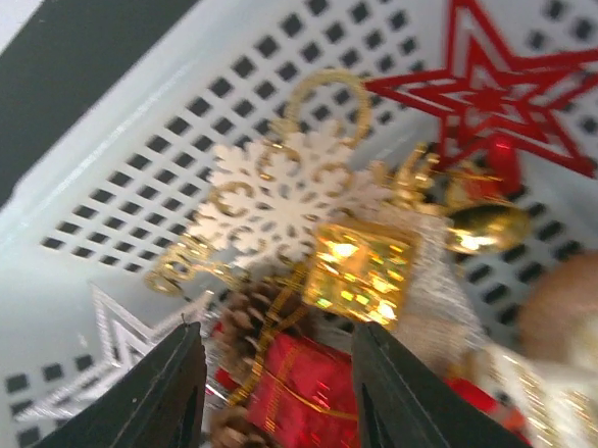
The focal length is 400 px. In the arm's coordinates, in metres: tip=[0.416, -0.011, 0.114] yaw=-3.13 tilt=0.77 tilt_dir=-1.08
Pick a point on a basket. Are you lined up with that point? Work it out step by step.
Basket: pixel (98, 152)
Going straight down, the gripper lands at: (341, 325)
Error right in the picture ≈ -0.074 m
Error up in the picture ≈ 0.061 m
Picture right, in the arm's axes = (cos(yaw), sin(yaw)) = (cos(-3.13), sin(-3.13)) = (-1.000, -0.012)
Picture up, in the arm's axes = (-sin(yaw), cos(yaw)) = (0.012, -1.000)
Move = error right × picture right + error up × picture up = -0.074 × (-1.000, -0.012) + 0.061 × (0.012, -1.000) = (0.075, -0.060) m
New position = tip + move = (0.416, -0.011) + (0.075, -0.060) = (0.491, -0.071) m
Distance to move = √(0.075² + (-0.060)²) = 0.096 m
Lined up (within 0.02 m)? 0.096 ≥ 0.02, so no
